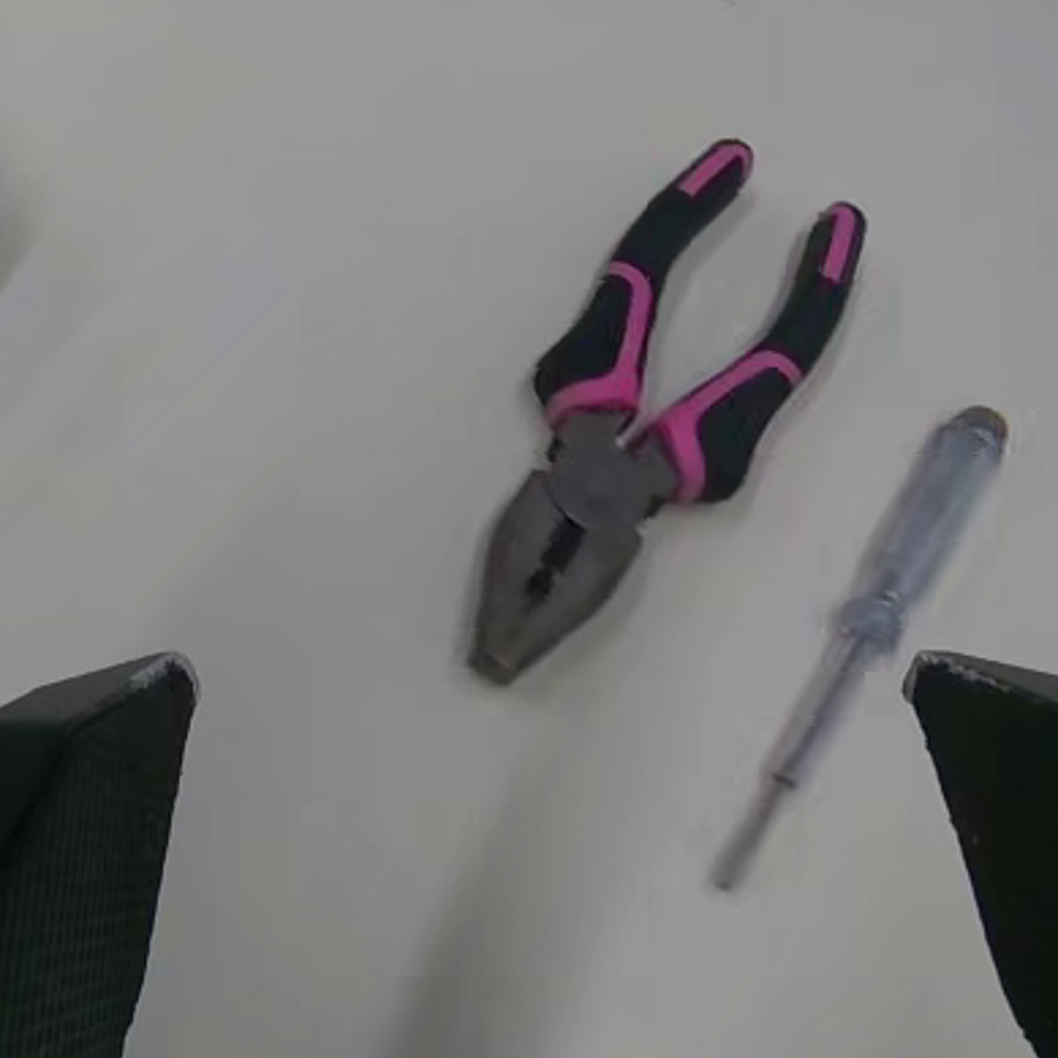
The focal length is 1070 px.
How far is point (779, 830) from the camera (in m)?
0.201
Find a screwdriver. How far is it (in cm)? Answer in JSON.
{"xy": [966, 450], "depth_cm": 23.5}
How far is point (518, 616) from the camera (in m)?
0.193
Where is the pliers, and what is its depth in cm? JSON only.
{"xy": [567, 537], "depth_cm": 20.1}
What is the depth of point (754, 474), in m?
0.234
